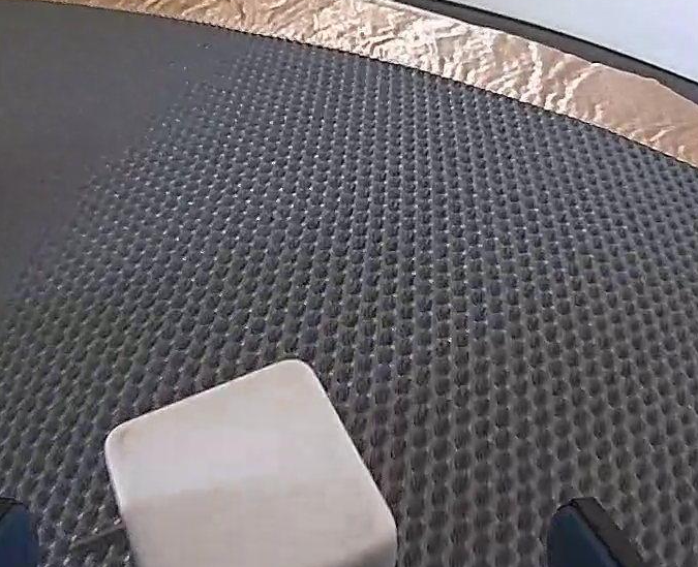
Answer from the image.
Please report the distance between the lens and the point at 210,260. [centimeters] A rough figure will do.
approx. 20 centimeters
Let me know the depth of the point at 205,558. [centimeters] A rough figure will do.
approx. 11 centimeters
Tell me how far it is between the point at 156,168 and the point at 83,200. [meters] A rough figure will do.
approx. 0.03 meters
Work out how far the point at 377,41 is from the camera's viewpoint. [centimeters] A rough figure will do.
approx. 29 centimeters
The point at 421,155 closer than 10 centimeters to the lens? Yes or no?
no
